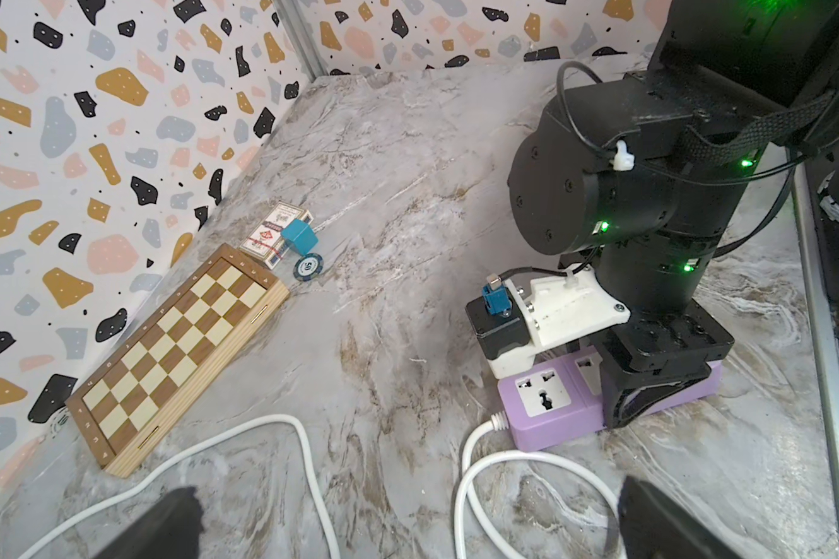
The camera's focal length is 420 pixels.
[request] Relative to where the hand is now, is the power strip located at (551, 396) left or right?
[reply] right
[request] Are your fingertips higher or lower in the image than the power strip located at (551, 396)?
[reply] lower
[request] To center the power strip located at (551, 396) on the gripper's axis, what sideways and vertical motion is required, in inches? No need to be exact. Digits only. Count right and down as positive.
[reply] [4, 6]
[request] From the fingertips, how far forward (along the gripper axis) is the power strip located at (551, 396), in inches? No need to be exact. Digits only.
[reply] 7
